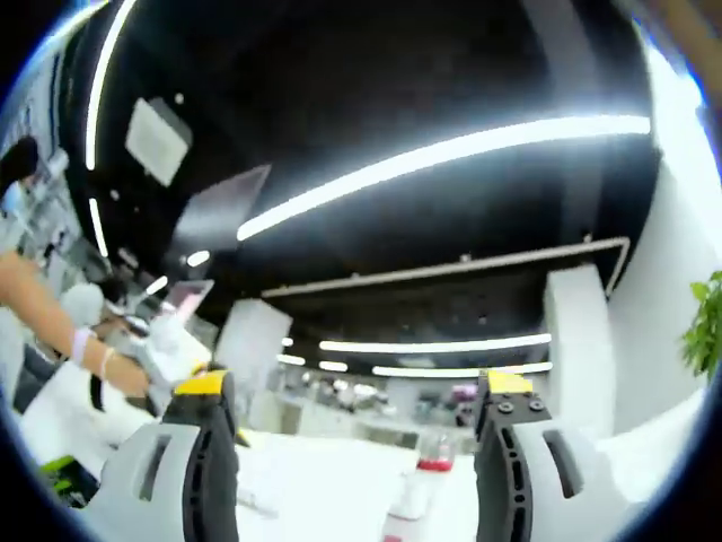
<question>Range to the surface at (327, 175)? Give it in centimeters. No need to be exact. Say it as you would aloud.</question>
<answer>two hundred thirty-four centimetres</answer>
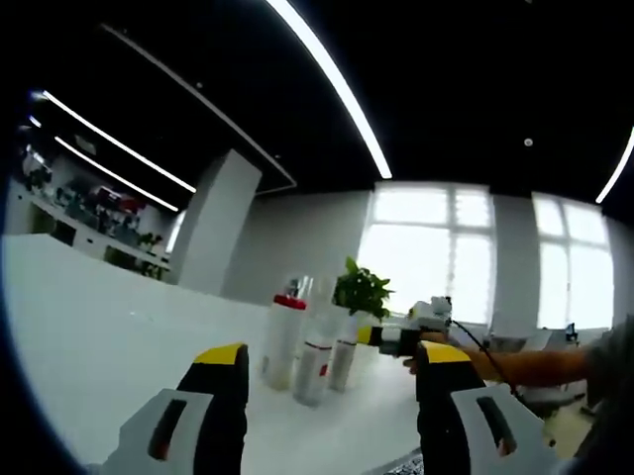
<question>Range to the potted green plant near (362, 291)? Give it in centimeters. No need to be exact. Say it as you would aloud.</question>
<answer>ninety-seven centimetres</answer>
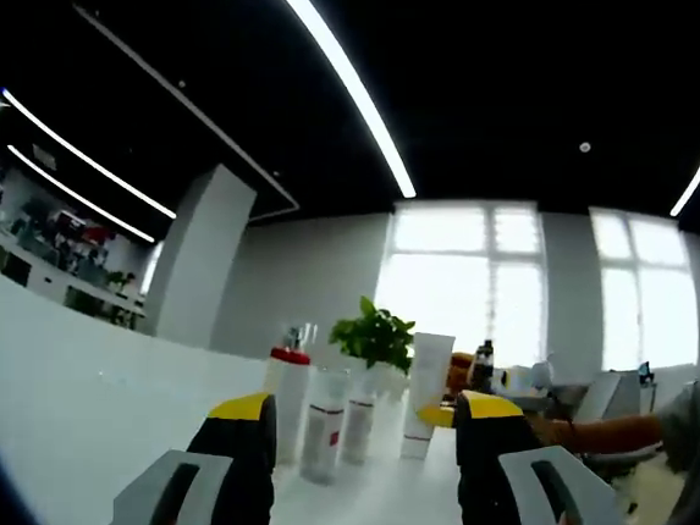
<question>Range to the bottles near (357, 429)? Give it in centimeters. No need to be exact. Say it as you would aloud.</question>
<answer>twenty-six centimetres</answer>
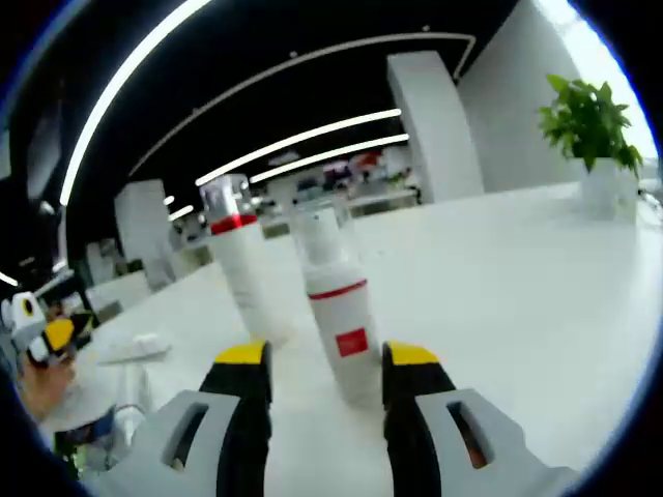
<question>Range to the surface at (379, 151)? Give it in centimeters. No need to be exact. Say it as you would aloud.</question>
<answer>three hundred ninety-eight centimetres</answer>
